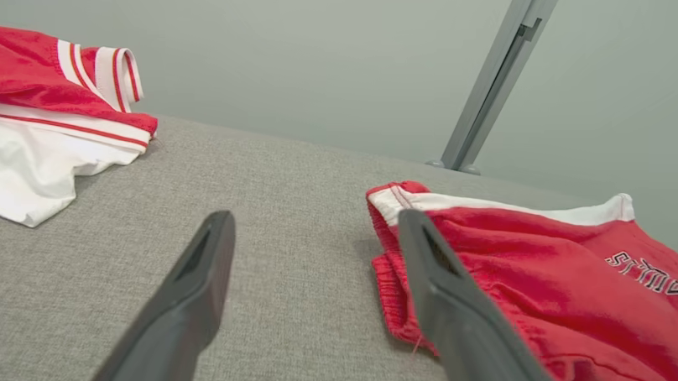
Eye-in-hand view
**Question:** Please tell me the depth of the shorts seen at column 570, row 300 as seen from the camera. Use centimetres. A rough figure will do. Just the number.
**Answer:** 22

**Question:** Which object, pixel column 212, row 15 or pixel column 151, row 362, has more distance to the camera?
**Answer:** pixel column 212, row 15

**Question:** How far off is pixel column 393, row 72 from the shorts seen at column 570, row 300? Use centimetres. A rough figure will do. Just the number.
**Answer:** 51

